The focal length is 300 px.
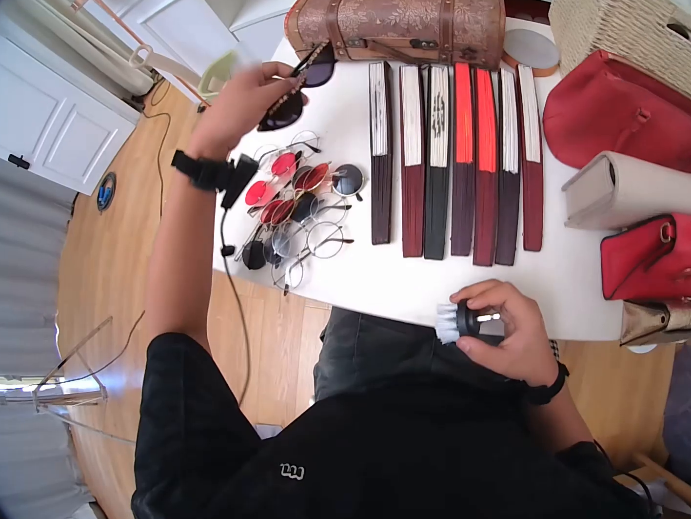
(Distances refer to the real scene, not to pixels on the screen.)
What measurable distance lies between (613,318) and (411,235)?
0.33 meters

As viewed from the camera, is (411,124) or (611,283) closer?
(611,283)

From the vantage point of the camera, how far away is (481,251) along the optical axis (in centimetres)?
36.0

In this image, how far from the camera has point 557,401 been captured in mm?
287

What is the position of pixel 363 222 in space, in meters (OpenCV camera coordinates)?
(0.026, -0.054, 0.431)

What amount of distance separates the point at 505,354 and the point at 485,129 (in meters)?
0.31

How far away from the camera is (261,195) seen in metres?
0.47

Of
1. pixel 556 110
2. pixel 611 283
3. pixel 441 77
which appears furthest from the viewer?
pixel 441 77

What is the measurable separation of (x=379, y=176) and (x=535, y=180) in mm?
228

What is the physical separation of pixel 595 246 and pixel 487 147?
217 mm

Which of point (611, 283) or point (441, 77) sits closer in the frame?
point (611, 283)

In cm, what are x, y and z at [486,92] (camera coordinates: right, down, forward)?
(21.2, -26.0, 37.3)

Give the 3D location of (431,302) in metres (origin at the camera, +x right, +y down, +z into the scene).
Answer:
(0.113, 0.057, 0.382)

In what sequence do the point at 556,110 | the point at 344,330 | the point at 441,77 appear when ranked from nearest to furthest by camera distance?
the point at 556,110 < the point at 441,77 < the point at 344,330

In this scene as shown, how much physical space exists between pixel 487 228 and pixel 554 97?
9.19 inches

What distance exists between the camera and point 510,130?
0.36 metres

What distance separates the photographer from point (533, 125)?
1.156ft

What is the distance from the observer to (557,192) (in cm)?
34.3

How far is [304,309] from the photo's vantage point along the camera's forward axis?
1.22 m

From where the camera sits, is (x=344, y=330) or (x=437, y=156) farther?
(x=344, y=330)

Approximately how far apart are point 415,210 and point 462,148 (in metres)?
0.12

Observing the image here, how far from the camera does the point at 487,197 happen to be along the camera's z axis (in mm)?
366

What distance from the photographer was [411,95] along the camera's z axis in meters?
0.41
